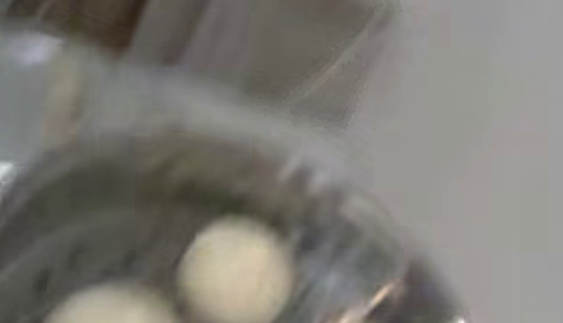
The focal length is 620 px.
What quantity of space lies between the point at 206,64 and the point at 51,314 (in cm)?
58.2

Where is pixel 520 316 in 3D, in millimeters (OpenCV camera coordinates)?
(236, 153, 571)

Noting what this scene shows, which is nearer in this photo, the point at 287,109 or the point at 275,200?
the point at 275,200

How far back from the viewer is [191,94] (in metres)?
0.852

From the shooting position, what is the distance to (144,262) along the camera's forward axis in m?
0.418

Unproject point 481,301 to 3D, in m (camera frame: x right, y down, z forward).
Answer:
(0.211, 0.148, 0.620)

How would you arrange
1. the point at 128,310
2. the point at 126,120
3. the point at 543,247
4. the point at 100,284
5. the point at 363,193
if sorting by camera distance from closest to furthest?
the point at 128,310
the point at 100,284
the point at 543,247
the point at 126,120
the point at 363,193

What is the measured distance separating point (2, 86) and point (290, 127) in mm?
359

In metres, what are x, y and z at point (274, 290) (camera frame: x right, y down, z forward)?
(-0.004, 0.083, 0.398)

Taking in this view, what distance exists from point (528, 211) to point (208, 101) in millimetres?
446

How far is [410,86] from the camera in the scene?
0.828 metres

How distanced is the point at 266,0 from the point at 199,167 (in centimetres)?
46.2

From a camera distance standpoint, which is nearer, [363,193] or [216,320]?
[216,320]

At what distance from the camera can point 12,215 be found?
0.329 m

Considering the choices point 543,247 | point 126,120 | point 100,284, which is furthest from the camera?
point 126,120

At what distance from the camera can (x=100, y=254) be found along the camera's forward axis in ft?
1.331

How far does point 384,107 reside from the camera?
868 mm

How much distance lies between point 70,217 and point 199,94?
477 millimetres

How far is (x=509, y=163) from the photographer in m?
0.641

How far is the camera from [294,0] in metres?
0.846

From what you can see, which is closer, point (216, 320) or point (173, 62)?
point (216, 320)

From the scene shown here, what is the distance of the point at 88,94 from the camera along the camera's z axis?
2.472ft

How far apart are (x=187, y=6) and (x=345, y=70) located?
0.245 meters
